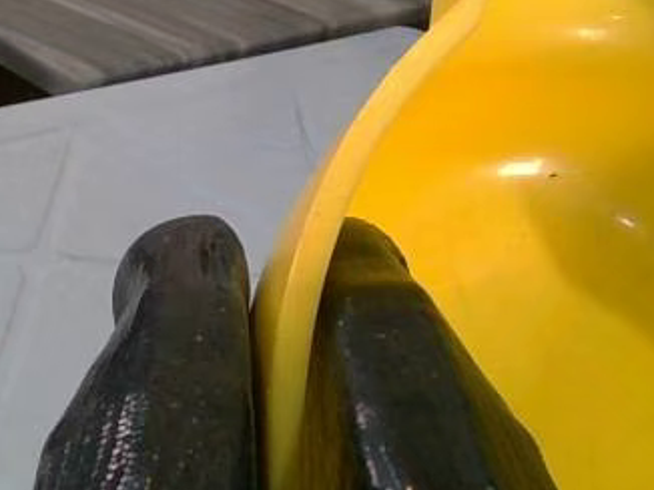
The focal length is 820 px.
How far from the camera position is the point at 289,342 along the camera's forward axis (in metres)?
0.072

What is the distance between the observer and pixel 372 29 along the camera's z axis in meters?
0.645

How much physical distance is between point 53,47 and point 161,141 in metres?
0.108

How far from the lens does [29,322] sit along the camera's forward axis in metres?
0.224

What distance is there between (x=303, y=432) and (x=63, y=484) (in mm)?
22

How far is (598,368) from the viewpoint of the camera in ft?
0.498

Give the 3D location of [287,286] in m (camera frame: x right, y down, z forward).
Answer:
(-0.004, 0.004, 0.074)

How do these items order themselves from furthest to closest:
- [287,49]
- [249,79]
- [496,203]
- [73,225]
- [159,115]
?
1. [287,49]
2. [249,79]
3. [159,115]
4. [73,225]
5. [496,203]

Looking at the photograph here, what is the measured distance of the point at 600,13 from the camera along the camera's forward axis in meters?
0.149

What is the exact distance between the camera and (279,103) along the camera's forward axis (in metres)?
0.433

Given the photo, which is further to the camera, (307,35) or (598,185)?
(307,35)

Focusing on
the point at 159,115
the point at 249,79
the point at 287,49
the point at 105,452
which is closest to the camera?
the point at 105,452

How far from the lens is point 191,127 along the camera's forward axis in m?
0.375

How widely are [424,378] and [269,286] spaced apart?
0.060ft

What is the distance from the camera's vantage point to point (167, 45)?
1.489 ft

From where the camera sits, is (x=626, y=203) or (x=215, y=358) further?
(x=626, y=203)

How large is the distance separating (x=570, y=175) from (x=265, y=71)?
13.23 inches

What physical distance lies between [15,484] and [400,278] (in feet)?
0.453

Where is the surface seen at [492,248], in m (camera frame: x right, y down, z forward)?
(0.028, 0.000, 0.147)

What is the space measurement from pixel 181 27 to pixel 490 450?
46.0 centimetres

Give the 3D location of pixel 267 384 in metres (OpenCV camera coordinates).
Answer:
(-0.005, 0.012, 0.071)

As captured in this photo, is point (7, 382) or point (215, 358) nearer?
point (215, 358)

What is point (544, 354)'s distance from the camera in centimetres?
14.7
